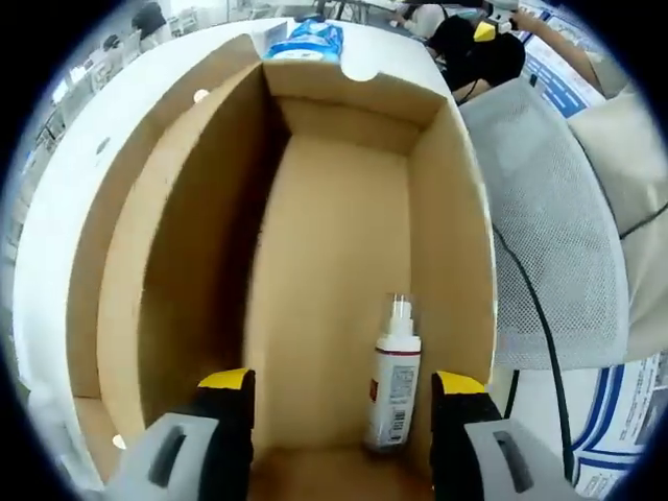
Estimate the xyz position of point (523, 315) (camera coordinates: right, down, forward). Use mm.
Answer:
(202, 49, 184)

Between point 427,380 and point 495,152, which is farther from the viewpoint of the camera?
point 495,152

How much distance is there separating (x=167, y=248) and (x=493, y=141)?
15.91 inches

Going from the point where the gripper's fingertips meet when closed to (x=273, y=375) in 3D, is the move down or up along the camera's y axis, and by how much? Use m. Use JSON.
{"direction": "down", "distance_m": 0.024}

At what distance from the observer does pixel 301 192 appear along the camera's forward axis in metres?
0.173

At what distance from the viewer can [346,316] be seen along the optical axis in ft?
0.522

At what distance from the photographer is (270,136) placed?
17.2cm

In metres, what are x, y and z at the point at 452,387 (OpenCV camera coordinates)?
(0.051, 0.055, 0.085)

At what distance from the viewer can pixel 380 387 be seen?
0.130m

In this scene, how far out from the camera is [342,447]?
13.5 cm

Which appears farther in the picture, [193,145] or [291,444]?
[291,444]

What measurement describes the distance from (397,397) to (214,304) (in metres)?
0.133

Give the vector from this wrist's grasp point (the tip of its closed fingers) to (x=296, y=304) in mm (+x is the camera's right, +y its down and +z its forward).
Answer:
(-32, -27, 30)

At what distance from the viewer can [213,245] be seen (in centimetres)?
11.6

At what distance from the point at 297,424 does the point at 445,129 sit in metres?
0.253

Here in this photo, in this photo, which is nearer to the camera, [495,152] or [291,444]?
[291,444]

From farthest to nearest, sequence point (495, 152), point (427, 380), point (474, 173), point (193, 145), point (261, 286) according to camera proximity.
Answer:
point (495, 152)
point (261, 286)
point (427, 380)
point (474, 173)
point (193, 145)

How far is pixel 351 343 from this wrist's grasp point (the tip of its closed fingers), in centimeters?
3.2

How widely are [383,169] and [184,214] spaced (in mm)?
179

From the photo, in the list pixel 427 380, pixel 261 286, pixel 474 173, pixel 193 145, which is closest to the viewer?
pixel 193 145

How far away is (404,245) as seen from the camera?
0.602 feet

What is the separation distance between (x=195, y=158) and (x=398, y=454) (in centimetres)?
23.0

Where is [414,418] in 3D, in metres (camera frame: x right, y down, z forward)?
(0.050, 0.104, 0.127)

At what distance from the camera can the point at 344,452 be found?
13.1 cm

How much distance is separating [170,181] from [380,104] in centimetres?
16.3

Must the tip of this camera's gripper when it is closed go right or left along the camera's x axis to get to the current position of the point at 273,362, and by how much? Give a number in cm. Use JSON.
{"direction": "left", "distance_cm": 4.8}

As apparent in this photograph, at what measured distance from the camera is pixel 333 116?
0.160 meters
